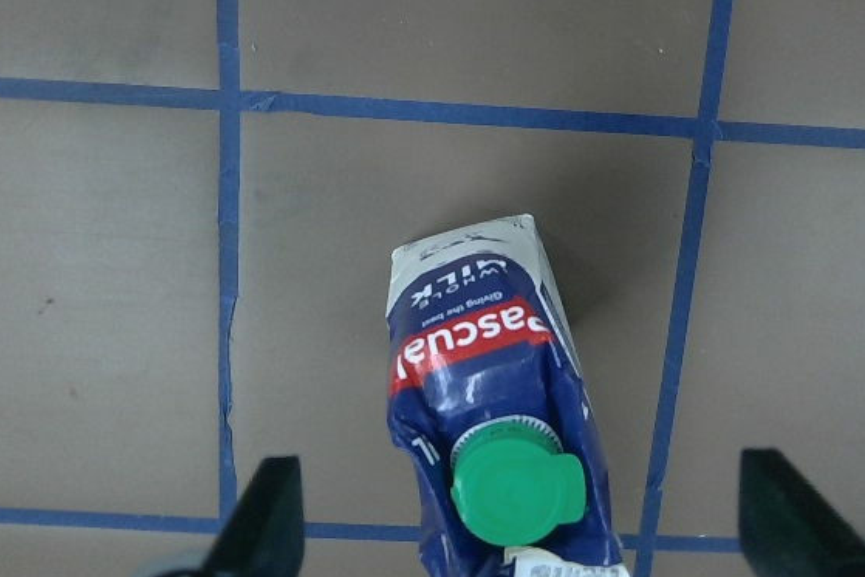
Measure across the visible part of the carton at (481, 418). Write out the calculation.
True size ~ 5.4 cm
Opposite edges: (393, 440), (587, 393)
Apparent size = sqrt((587 - 393)**2 + (440 - 393)**2) = 200 px
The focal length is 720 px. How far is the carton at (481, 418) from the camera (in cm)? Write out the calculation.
Depth = focal length * true size / apparent size = 720 * 5.4 / 200 = 19.4 cm
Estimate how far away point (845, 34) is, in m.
0.353
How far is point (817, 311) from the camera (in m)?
0.385
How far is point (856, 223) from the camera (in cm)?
37.5
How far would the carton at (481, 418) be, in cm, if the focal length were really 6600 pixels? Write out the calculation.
Depth = focal length * true size / apparent size = 6600 * 5.4 / 200 = 178.2 cm
